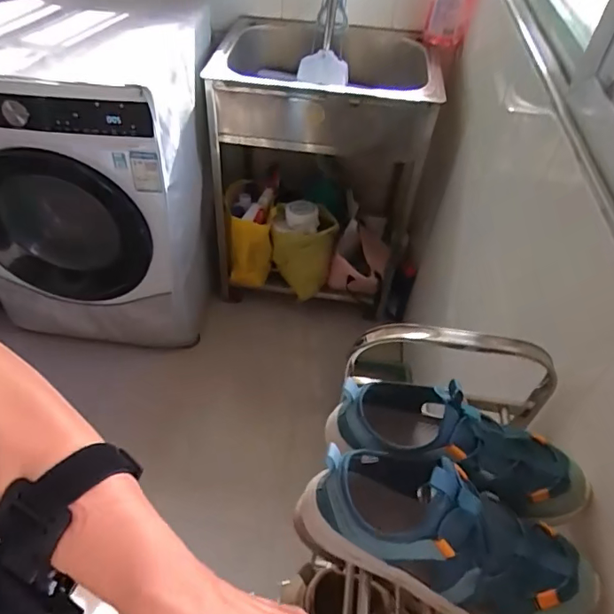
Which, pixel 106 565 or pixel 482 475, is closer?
pixel 106 565

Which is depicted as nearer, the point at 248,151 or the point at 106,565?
the point at 106,565

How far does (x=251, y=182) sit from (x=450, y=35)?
671mm

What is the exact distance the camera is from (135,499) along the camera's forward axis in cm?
25.2

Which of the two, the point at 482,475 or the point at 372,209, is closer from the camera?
the point at 482,475

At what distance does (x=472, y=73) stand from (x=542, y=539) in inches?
48.90

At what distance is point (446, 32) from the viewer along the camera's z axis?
1267 mm

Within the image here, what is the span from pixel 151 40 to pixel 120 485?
1.09 m

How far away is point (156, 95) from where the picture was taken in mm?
1081

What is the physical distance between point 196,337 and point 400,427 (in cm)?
107.2

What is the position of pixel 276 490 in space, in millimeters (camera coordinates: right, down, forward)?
(-92, 549, 1495)

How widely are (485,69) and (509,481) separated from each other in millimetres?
1190

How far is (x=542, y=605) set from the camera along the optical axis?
41.7 cm

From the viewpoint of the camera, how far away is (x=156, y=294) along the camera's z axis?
4.651ft

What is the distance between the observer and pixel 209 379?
5.193 ft

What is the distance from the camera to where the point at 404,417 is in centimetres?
55.6

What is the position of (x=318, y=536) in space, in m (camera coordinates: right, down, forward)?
(0.011, 0.221, 0.483)

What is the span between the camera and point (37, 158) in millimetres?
1104

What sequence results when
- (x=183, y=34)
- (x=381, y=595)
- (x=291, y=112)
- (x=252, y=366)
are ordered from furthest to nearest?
(x=252, y=366) → (x=291, y=112) → (x=183, y=34) → (x=381, y=595)

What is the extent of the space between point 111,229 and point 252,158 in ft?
1.40

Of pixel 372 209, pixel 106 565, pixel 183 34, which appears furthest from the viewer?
pixel 372 209

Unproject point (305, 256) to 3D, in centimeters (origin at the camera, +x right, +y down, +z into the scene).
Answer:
(-0.7, -15.7, 154.6)

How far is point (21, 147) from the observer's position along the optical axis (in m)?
1.08
